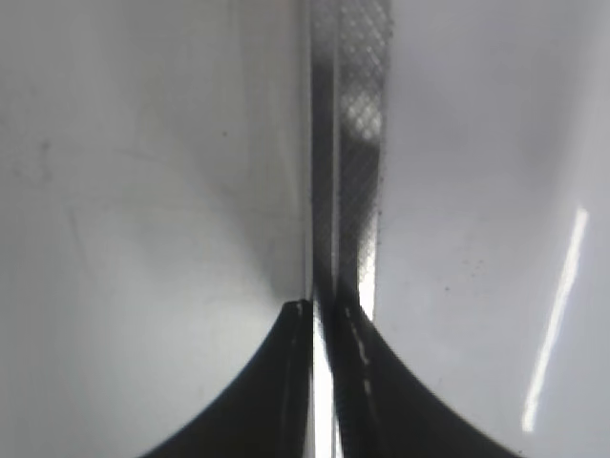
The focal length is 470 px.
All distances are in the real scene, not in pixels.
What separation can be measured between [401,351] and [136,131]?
0.09 m

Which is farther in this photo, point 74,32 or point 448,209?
point 448,209

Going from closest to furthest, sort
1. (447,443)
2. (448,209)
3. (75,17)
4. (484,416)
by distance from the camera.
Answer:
(447,443)
(75,17)
(448,209)
(484,416)

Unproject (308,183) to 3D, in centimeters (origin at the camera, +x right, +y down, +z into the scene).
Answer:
(0.1, -1.1, 11.8)

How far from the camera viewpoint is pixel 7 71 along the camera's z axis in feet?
0.34

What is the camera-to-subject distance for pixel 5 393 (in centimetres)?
14.0

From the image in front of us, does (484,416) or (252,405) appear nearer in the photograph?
(252,405)

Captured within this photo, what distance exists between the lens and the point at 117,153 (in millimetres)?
110

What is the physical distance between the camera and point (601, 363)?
146 mm

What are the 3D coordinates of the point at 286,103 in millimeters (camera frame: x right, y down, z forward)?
(-4, -29, 109)

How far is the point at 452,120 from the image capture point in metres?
0.11

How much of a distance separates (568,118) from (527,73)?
0.02 metres

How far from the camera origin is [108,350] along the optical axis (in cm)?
13.4

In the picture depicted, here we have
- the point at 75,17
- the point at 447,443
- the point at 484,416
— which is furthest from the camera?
the point at 484,416

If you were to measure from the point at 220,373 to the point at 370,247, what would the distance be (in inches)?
2.31

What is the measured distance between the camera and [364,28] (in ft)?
0.33

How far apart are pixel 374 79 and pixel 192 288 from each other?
7.1cm

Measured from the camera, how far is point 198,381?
0.14 metres

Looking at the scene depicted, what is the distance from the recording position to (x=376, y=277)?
0.13 meters

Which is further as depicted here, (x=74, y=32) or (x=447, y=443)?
(x=74, y=32)

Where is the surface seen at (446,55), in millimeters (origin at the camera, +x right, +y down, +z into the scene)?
(32, -39, 105)

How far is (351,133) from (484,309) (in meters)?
0.07

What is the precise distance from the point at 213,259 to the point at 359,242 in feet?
0.13
